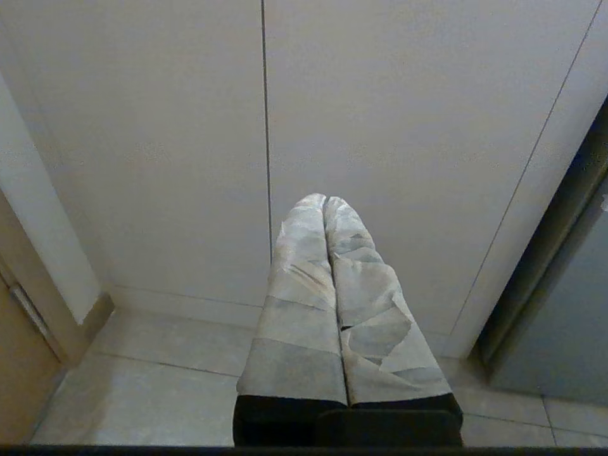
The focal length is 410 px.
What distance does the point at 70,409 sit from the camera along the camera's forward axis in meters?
1.138

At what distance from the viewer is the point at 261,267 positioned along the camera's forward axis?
3.809 ft

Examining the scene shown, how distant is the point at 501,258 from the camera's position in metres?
1.042

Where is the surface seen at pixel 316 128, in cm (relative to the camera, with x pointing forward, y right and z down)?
(86.5, 2.5, -20.6)

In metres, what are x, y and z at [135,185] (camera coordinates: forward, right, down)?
(1.040, -0.432, -0.108)

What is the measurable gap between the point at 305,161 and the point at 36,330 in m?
0.850

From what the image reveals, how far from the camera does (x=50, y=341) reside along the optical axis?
1126 mm

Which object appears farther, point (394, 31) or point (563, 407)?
point (563, 407)

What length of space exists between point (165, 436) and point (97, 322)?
0.468 meters

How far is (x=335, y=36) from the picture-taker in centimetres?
74.0

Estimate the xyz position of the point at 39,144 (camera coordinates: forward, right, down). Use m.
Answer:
(0.994, -0.655, -0.208)

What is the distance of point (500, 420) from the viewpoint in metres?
1.187

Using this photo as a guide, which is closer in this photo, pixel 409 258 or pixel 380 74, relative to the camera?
pixel 380 74

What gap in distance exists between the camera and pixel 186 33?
771mm

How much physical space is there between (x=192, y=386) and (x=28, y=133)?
31.33 inches

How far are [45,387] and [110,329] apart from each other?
25.2 centimetres

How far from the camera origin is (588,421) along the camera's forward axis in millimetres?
1184

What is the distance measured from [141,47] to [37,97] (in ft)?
1.009

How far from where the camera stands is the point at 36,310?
1062 millimetres

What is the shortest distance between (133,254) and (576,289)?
1.154 meters

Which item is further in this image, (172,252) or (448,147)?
(172,252)
